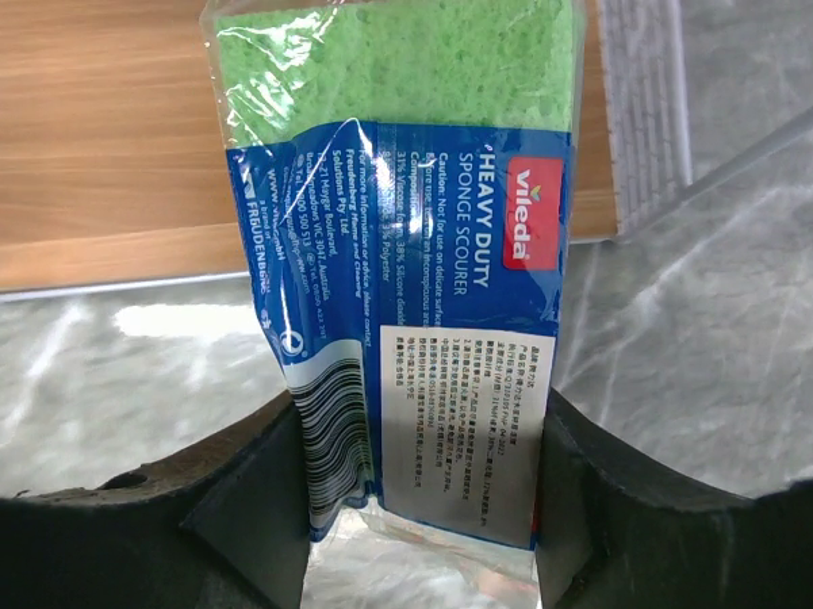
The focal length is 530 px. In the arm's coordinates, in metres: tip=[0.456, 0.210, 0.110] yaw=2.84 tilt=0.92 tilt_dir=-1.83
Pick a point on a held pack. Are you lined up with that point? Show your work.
Held pack: pixel (406, 271)
Spot straight below the gripper: (424, 387)
Gap right in the image: about 0.001 m
Gap up in the image: about 0.026 m
Image right, in the arm's axes = (cos(yaw), sin(yaw)) = (cos(2.84), sin(2.84)) = (-0.955, 0.297)
Image up, in the arm's axes = (-sin(yaw), cos(yaw)) = (-0.297, -0.955)
Move = gap right * image right + gap up * image up = 0.001 * (-0.955, 0.297) + 0.026 * (-0.297, -0.955) = (-0.009, -0.025) m
Goal = tip + move = (0.456, 0.210) + (-0.009, -0.025) = (0.447, 0.185) m
Distance to move = sqrt((-0.009)^2 + (-0.025)^2) = 0.027 m
Lined up (within 0.02 m)? 0.027 >= 0.02, so no
